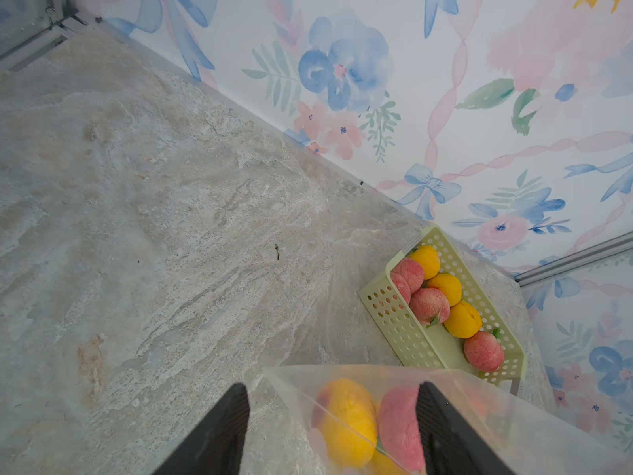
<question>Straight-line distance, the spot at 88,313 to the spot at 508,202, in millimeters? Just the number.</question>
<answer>767</answer>
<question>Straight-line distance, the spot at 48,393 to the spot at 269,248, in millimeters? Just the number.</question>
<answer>241</answer>
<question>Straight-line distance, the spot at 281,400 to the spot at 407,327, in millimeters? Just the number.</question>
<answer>194</answer>
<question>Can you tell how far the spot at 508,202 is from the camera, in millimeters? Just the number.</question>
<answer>605</answer>
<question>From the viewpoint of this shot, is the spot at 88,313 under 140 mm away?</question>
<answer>nope</answer>
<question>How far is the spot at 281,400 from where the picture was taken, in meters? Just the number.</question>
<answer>0.308</answer>
